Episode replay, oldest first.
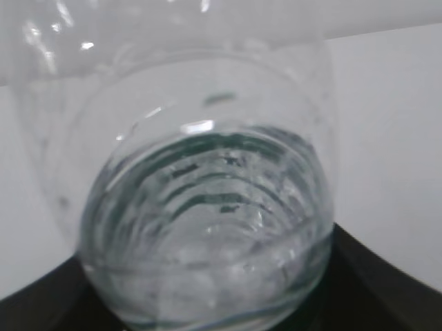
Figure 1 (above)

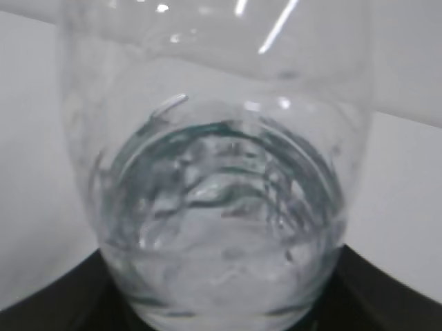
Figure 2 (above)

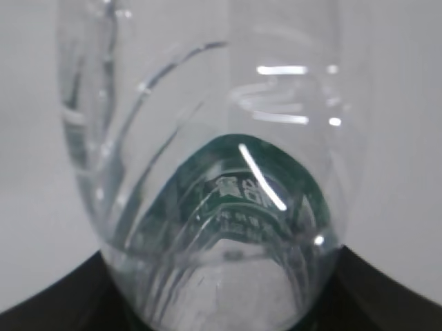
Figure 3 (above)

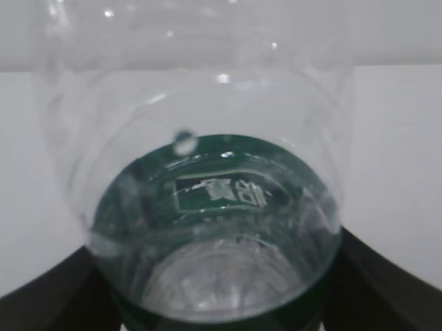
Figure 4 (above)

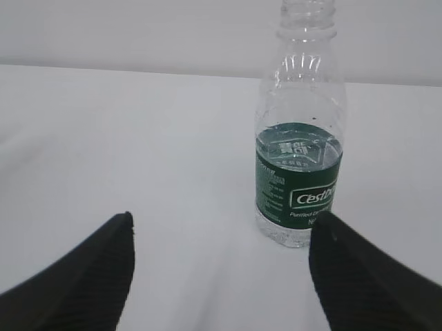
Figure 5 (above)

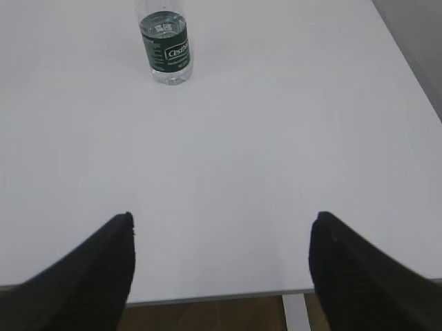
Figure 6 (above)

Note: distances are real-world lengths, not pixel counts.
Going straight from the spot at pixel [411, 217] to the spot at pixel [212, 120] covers 0.246 m.
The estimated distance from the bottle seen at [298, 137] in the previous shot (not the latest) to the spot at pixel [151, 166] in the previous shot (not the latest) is 0.197 m.
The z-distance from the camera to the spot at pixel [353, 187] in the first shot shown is 0.181 m.
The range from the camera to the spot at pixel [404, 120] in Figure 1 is 0.216 m.
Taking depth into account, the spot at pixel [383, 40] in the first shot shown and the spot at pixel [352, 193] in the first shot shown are 0.195 m apart.
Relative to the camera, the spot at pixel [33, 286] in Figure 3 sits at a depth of 0.351 m.
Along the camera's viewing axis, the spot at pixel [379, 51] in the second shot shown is 0.467 m out.
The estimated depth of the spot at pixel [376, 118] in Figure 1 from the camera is 0.224 m.
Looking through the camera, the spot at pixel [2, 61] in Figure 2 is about 0.483 m away.
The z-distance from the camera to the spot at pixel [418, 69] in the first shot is 0.260 m.
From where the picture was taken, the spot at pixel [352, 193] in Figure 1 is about 0.178 m away.
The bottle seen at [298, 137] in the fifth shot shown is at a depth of 0.209 m.
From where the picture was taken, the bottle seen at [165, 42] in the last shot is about 0.418 m away.
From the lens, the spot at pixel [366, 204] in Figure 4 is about 0.186 m away.
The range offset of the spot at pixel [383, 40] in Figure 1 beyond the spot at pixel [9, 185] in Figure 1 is 0.069 m.
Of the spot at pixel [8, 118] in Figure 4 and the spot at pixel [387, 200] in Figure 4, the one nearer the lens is the spot at pixel [387, 200] in Figure 4.
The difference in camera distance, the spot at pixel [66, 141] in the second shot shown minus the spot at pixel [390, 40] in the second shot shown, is -0.082 m.
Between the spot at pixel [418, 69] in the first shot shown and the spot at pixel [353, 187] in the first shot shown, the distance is 0.139 m.
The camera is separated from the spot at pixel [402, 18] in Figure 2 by 0.434 m.
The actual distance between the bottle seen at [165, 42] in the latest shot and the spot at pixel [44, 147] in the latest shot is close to 0.199 m.
